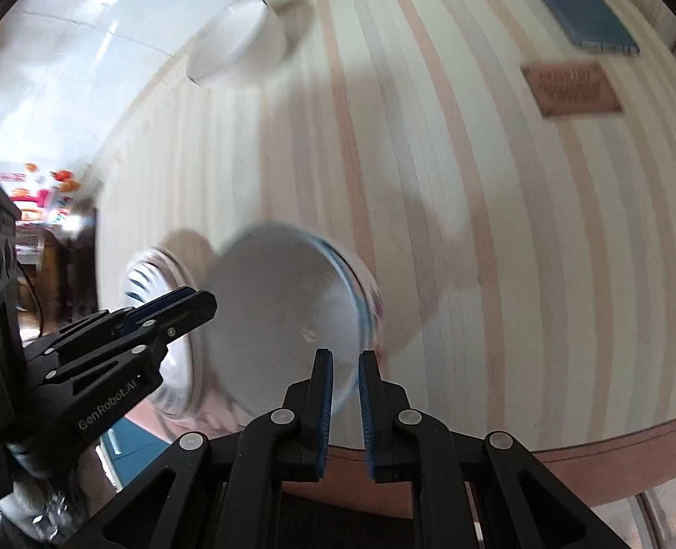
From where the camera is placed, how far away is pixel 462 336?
17.8 centimetres

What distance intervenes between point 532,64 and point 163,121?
1.571 ft

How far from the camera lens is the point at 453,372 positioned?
0.180 meters

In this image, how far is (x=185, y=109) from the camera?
33.1cm

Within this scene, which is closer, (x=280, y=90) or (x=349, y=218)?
(x=349, y=218)

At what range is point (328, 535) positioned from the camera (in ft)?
0.658

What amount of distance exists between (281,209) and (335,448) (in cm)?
21.0

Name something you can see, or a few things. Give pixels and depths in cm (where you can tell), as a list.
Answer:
- blue phone (582, 9)
- plain white bowl (288, 312): 18.1 cm
- brown card (573, 91)

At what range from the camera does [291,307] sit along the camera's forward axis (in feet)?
0.597

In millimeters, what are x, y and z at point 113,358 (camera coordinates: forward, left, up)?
(90, 89, -32)

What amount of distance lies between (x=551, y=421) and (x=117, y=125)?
0.706 m

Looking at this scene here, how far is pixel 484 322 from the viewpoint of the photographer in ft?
0.561

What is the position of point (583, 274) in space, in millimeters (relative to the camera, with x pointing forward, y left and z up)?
(138, -152, 1)

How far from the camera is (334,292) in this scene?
17.8 cm

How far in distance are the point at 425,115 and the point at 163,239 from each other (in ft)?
1.119

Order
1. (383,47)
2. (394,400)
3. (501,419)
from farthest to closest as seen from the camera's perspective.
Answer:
(383,47)
(501,419)
(394,400)

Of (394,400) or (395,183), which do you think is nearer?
(394,400)

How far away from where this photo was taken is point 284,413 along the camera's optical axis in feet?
0.244
